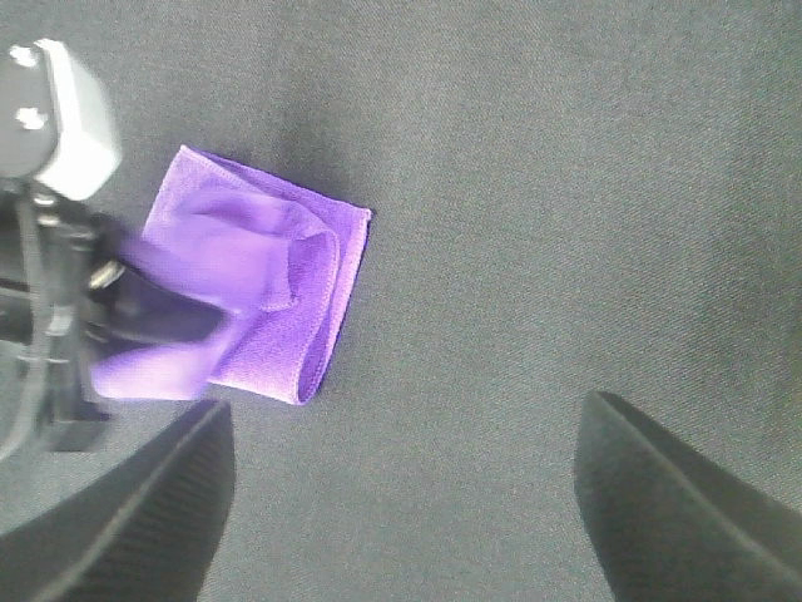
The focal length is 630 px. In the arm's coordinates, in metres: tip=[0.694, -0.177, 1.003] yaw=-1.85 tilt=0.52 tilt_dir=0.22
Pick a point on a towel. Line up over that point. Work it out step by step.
Towel: pixel (252, 302)
Where the gripper would land: (503, 370)
Offset right in the picture ≈ -0.145 m
Offset up in the picture ≈ 0.038 m
Picture right, in the arm's axes = (cos(yaw), sin(yaw)) = (cos(-1.85), sin(-1.85)) = (-0.276, -0.961)
Picture up, in the arm's axes = (-sin(yaw), cos(yaw)) = (0.961, -0.276)
Move = offset right · picture right + offset up · picture up = -0.145 · (-0.276, -0.961) + 0.038 · (0.961, -0.276) = (0.077, 0.129) m
Target = tip + move = (0.694, -0.177) + (0.077, 0.129) = (0.771, -0.048) m
Distance to move = √(0.077² + 0.129²) = 0.150 m
Already lined up (within 0.02 m)? 0.150 ≥ 0.02, so no
